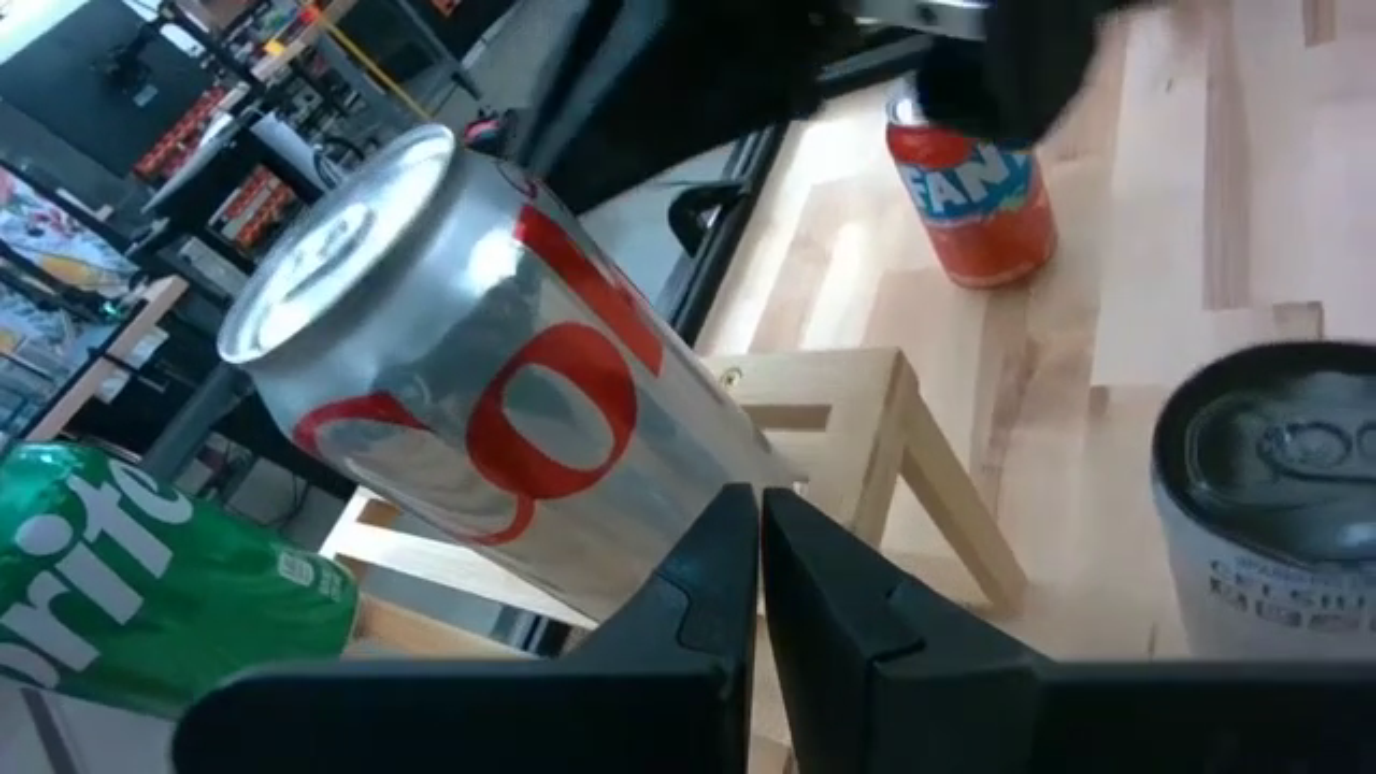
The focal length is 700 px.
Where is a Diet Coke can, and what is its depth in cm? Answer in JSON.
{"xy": [465, 364], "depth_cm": 10.9}
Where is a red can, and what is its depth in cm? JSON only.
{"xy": [977, 185], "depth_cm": 34.7}
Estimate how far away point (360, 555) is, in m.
0.29
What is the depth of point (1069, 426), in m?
0.34
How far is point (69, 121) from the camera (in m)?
2.31
